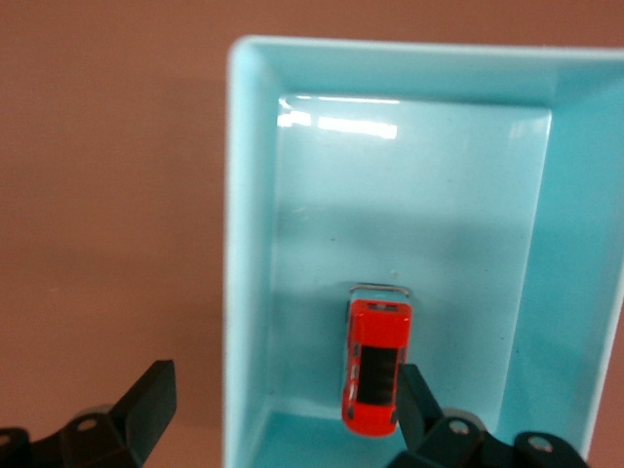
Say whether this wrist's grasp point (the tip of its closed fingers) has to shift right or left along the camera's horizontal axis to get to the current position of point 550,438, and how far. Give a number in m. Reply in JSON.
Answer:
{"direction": "right", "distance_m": 0.072}

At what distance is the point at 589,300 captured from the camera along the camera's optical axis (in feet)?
0.820

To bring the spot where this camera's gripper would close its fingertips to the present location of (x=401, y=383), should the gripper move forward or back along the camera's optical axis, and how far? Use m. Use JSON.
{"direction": "back", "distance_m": 0.026}

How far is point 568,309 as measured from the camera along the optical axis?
0.882 ft

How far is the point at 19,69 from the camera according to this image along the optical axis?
1.088ft

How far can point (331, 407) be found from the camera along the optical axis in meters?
0.359

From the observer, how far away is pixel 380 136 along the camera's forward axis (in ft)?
1.028

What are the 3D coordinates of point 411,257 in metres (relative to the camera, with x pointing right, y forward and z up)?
(0.085, 0.329, -0.019)

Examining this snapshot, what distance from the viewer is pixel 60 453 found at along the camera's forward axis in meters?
0.097

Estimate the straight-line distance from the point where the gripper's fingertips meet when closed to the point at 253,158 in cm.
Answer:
15.0

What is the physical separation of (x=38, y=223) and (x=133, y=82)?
16.3 centimetres

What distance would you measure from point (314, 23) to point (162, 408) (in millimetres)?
294

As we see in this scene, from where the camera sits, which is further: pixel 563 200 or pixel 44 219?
pixel 44 219

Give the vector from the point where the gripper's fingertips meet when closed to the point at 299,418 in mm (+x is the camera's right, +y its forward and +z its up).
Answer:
(-3, 197, -116)

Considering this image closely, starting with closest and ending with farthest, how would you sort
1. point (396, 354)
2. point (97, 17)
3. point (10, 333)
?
point (396, 354) → point (97, 17) → point (10, 333)

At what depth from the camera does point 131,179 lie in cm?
34.0

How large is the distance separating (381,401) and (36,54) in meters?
0.416

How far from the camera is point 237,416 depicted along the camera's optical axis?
27.4 cm

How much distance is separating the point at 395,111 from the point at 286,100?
0.091 m

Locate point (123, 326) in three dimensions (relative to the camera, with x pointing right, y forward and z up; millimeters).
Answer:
(-186, 365, -88)

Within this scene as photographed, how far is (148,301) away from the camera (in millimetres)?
359

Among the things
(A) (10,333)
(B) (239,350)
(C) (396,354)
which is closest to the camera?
(B) (239,350)

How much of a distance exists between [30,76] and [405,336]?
391 millimetres

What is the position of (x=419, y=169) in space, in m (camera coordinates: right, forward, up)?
(0.088, 0.315, 0.056)

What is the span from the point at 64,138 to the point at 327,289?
10.78 inches

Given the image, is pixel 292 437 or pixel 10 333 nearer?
pixel 292 437
